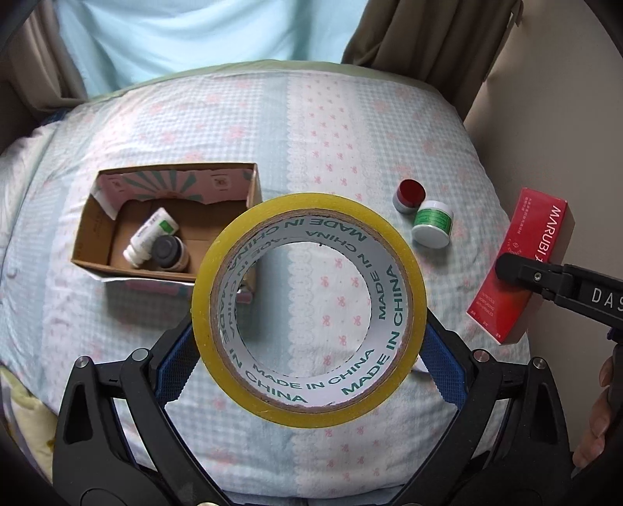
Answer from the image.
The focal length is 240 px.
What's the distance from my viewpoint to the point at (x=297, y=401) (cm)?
7.7 cm or so.
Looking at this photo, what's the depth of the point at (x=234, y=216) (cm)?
The camera is 38.9 cm from the point at (x=234, y=216).
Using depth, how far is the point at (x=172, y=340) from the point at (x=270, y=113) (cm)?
It's about 52.6 cm.
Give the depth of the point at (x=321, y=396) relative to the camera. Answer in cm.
Maybe 8.2 cm.
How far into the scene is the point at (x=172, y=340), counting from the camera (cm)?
The camera is 7.5 cm from the point at (x=172, y=340).
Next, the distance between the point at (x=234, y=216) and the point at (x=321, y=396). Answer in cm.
roughly 35.0 cm
